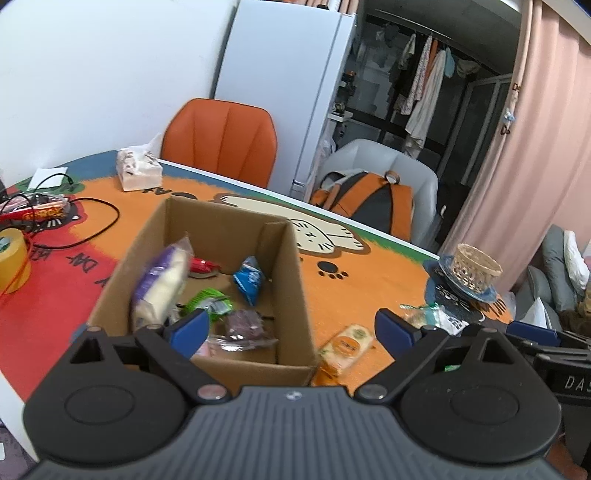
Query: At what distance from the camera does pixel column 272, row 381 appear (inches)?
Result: 6.1
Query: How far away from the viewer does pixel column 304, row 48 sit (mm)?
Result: 949
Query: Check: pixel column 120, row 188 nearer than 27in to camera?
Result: yep
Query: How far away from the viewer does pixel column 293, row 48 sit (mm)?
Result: 957
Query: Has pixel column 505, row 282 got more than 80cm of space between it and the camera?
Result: yep
